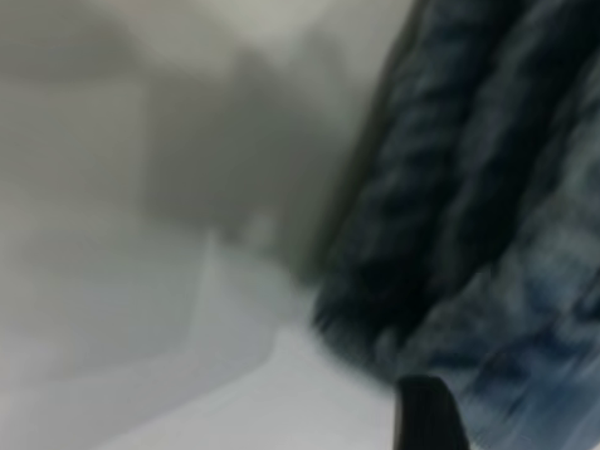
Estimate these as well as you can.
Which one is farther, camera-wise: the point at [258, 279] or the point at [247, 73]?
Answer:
the point at [258, 279]
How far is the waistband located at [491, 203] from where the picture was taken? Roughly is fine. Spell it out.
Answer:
fifteen centimetres
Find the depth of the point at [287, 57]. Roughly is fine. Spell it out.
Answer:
thirteen centimetres
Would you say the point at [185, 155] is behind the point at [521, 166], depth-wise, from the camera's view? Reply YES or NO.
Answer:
NO
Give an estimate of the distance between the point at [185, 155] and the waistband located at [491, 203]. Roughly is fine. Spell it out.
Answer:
six centimetres
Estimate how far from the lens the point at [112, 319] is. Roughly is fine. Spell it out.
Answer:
thirteen centimetres
